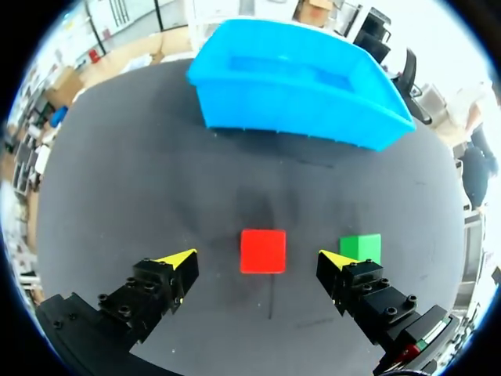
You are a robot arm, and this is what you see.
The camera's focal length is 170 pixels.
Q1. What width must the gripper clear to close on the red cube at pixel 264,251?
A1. roughly 3.1 centimetres

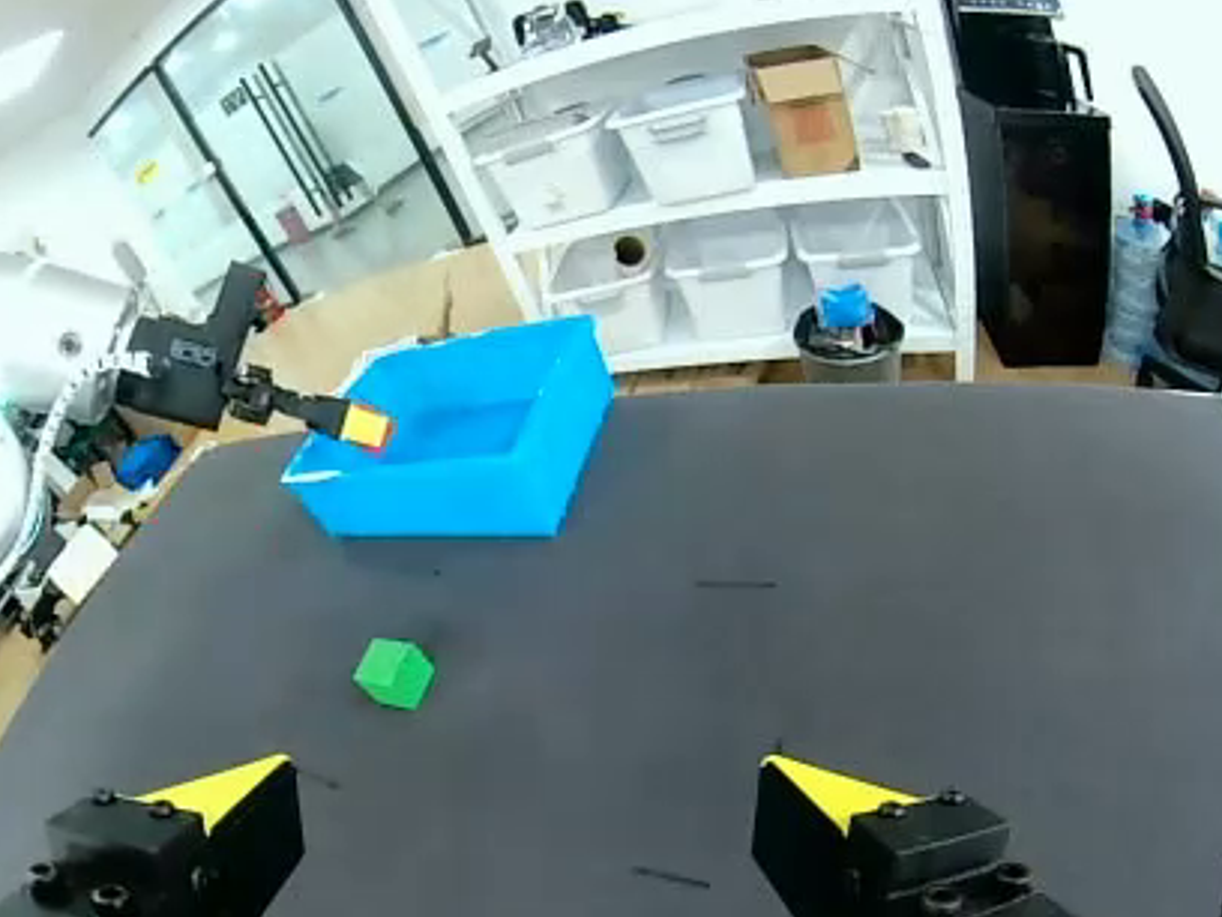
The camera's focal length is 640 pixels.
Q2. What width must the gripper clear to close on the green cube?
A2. roughly 4.2 centimetres

